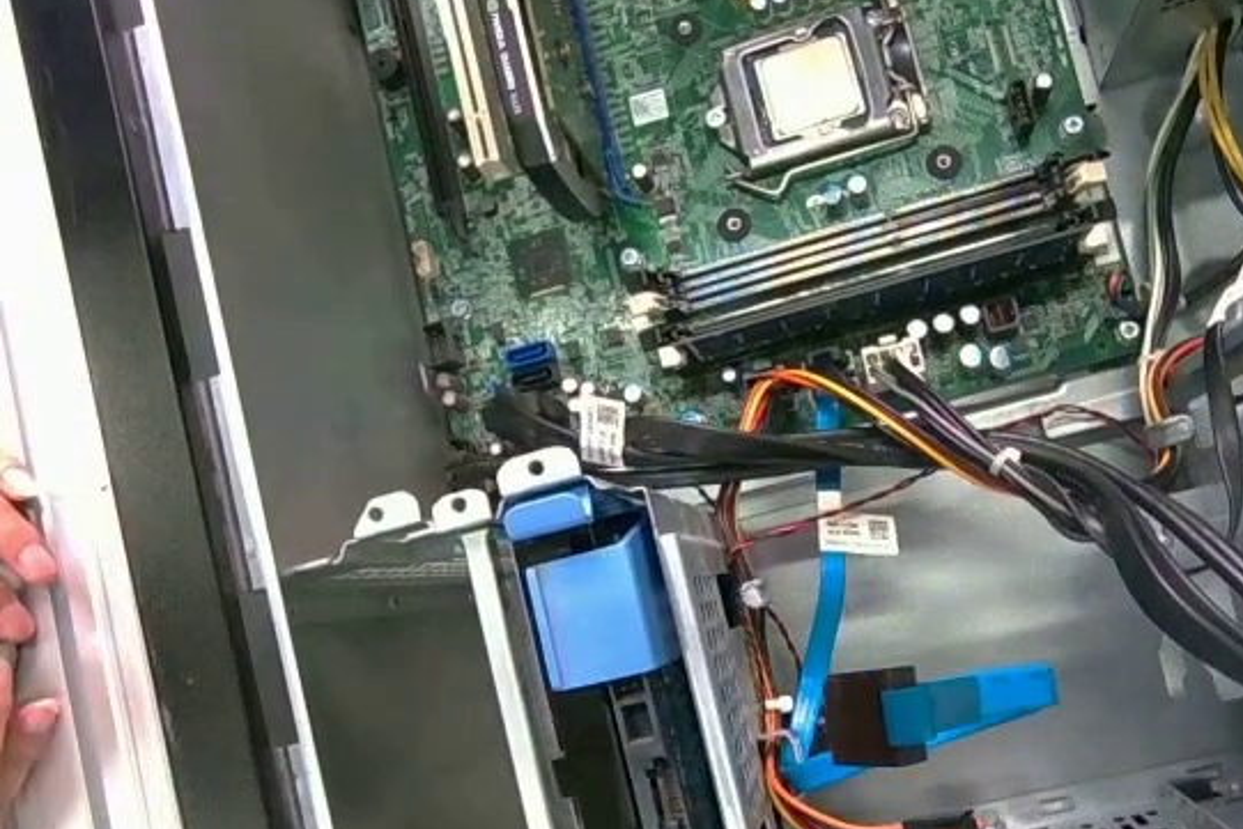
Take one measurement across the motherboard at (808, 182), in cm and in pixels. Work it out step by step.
Actual size ≈ 24.6 cm
Opposite edges: (407, 220), (1098, 156)
Size in the image = √((1098 - 407)² + (220 - 156)²) = 694 px
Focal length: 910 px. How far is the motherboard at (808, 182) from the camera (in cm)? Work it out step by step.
Distance from the camera = focal length · actual size / size in the image = 910 · 24.6 / 694 = 32.3 cm
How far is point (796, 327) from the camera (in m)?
0.30
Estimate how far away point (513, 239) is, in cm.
33.4
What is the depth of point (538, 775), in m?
0.19
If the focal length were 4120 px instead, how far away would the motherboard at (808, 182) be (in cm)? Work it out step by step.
Distance from the camera = focal length · actual size / size in the image = 4120 · 24.6 / 694 = 146.0 cm
